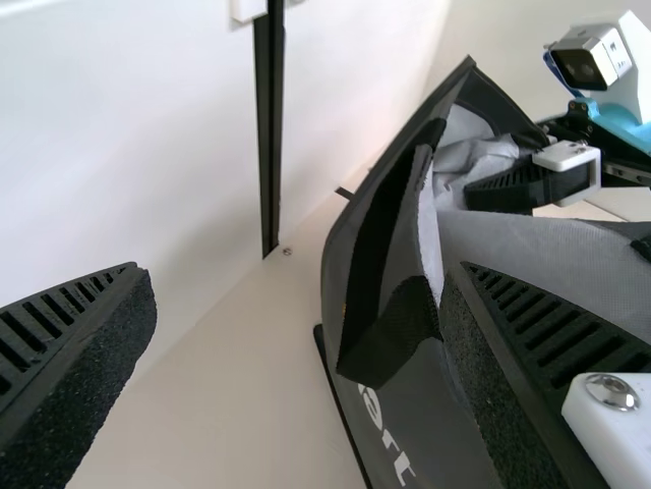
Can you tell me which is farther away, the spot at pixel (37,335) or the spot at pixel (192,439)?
the spot at pixel (192,439)
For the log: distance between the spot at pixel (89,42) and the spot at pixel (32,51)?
approximately 33 mm
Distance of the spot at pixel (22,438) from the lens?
approximately 63 mm
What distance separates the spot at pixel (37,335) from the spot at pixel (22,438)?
approximately 24 mm
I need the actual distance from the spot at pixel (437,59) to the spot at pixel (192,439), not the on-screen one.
approximately 774 mm
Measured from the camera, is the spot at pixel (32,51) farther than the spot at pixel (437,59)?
no
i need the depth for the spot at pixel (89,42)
approximately 239 mm
